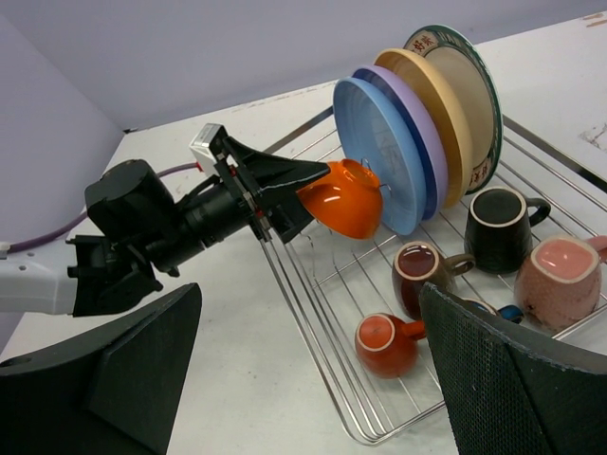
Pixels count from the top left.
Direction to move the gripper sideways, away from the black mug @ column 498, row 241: left.
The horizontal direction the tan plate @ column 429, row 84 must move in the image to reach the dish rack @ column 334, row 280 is left.
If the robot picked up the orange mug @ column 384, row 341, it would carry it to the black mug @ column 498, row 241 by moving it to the right in the frame.
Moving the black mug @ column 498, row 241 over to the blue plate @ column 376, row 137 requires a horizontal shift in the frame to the left.
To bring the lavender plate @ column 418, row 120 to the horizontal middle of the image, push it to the left.
